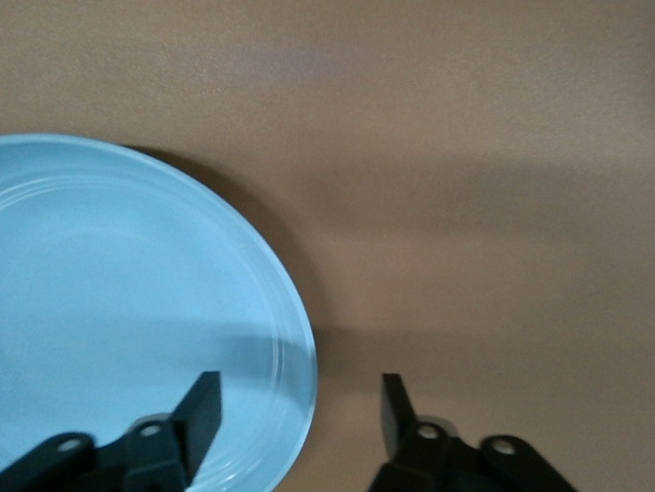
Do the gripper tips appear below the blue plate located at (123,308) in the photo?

Yes.

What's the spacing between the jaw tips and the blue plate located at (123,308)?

That's about 3.7 in.

